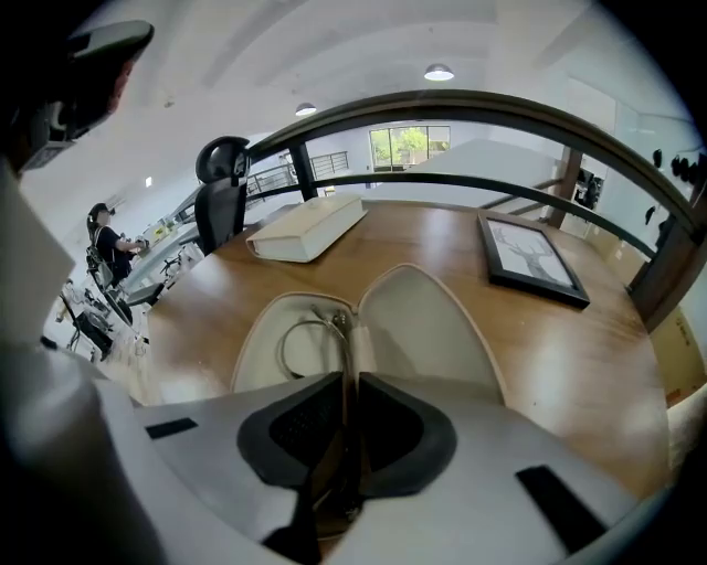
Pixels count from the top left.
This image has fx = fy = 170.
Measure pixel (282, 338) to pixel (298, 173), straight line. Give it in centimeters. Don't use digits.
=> Sixty-six centimetres
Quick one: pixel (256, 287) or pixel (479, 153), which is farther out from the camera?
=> Pixel (479, 153)
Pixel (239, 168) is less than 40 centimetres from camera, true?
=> Nope
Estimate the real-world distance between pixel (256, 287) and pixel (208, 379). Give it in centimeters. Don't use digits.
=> Fourteen centimetres
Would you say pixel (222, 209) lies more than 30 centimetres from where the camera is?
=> Yep
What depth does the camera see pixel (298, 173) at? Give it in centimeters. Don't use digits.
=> Fifty-seven centimetres
